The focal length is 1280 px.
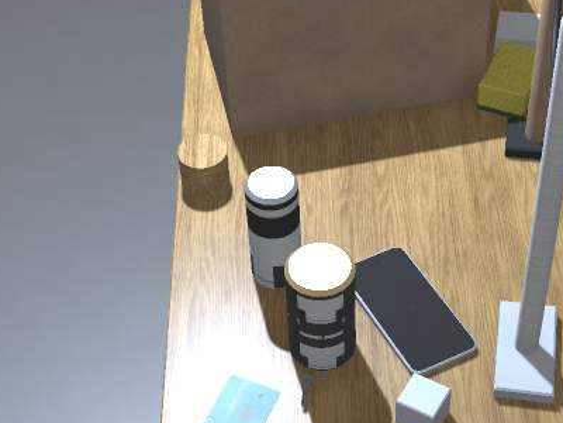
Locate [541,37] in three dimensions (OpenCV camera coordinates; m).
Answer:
(0.268, -0.180, 1.343)

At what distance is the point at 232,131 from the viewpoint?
4.869ft

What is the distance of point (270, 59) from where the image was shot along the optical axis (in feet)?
4.657

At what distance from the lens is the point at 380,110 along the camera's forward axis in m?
1.510

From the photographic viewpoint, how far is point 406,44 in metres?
1.445

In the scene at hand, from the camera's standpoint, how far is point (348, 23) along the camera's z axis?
1406 mm

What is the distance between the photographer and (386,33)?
1.428 metres

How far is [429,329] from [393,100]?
333 millimetres

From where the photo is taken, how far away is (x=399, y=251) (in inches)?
53.12

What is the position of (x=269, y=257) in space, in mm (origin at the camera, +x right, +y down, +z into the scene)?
(-12, 46, 1292)

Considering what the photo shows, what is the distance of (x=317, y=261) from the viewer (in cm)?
119.3

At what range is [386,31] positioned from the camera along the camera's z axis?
4.679 feet

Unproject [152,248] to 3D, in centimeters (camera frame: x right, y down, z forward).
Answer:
(-23.6, 6.8, 233.6)

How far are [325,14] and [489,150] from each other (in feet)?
0.802
